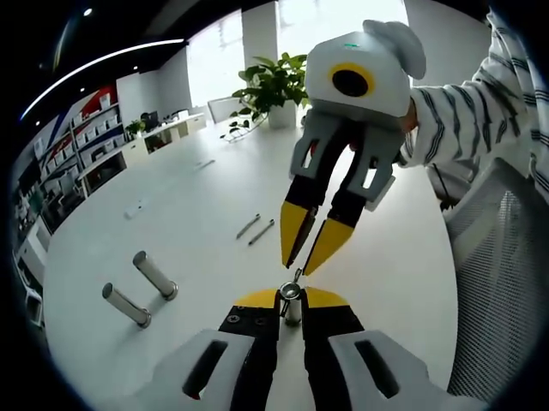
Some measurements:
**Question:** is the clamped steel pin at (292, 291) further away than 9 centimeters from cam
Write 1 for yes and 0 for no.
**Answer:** 1

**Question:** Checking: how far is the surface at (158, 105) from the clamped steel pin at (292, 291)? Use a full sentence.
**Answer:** Going straight from the surface at (158, 105) to the clamped steel pin at (292, 291) covers 587.0 centimeters.

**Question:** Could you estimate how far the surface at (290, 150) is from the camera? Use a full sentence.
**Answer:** The surface at (290, 150) appears at a camera distance of 50.3 centimeters.

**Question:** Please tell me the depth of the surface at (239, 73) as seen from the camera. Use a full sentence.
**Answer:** Looking through the camera, the surface at (239, 73) is about 63.0 centimeters away.

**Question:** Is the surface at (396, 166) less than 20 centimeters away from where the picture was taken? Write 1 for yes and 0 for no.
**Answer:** 0

